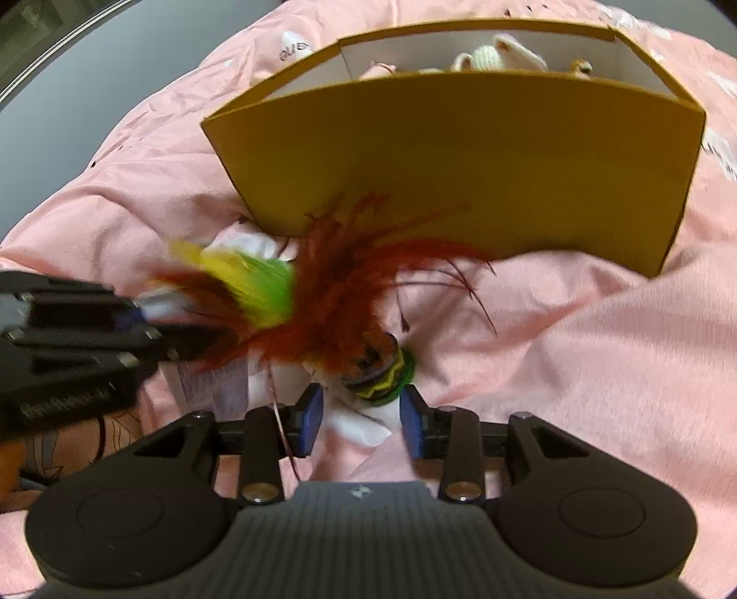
Q1. Figure out whether pixel (166, 48) or pixel (519, 308) is nearer the camera.
A1. pixel (519, 308)

Q2. Of pixel (413, 395) and pixel (582, 272), which is a longer way from the camera?
A2. pixel (582, 272)

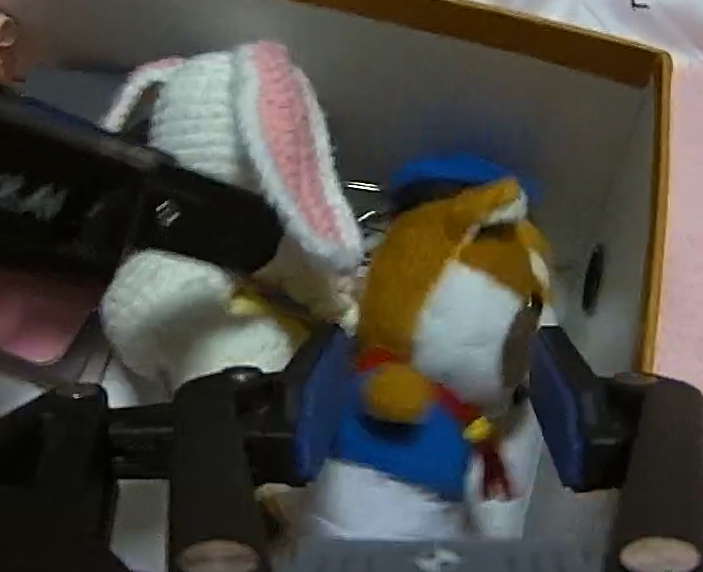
Q3. Of pixel (568, 243) and pixel (627, 143), which is a longer way from the camera?
A3. pixel (568, 243)

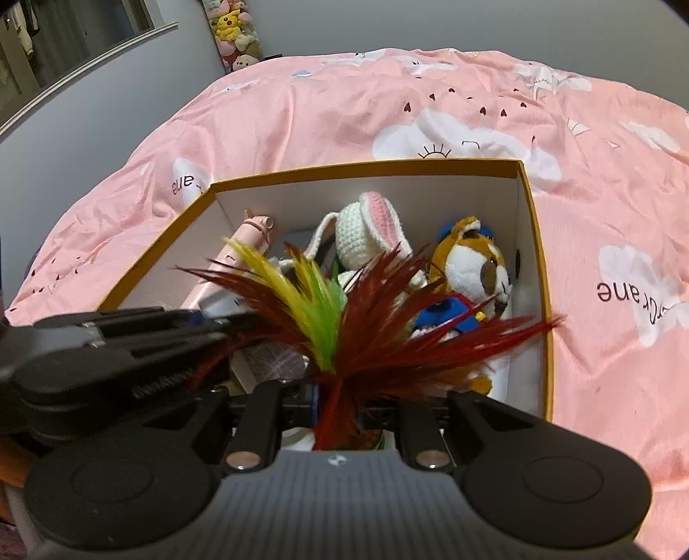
Q4. Of pixel (478, 41) and pixel (103, 321), which is a longer way from the camera?
A4. pixel (478, 41)

